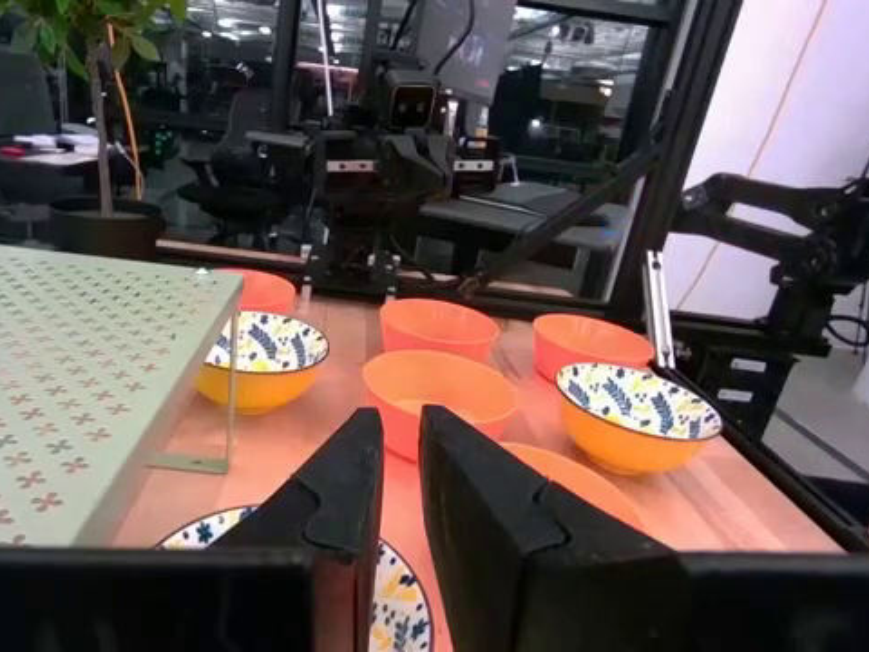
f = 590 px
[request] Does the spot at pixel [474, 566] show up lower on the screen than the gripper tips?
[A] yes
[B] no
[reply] [A] yes
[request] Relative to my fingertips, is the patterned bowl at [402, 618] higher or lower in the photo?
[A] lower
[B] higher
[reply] [A] lower
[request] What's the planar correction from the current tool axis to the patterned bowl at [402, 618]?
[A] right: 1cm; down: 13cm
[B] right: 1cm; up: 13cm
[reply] [A] right: 1cm; down: 13cm
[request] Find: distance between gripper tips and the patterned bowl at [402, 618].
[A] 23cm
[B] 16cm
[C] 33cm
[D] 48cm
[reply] [B] 16cm
